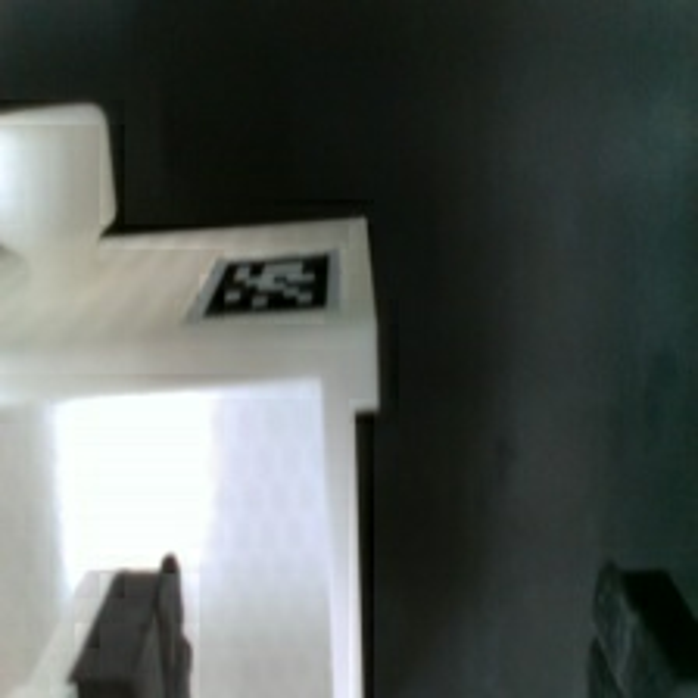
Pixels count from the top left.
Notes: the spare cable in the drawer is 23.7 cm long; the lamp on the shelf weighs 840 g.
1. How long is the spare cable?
The spare cable is 23.7 cm long.
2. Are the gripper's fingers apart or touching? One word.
Apart
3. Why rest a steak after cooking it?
Resting lets the juices settle back into the meat so fewer run out when it's cut.
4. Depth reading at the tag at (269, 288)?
Looks like 8.7 cm.
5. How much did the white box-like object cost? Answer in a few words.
Can't tell from the photo.
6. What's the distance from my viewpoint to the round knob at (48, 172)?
Estimated at 8.1 cm.
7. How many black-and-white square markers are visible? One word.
One
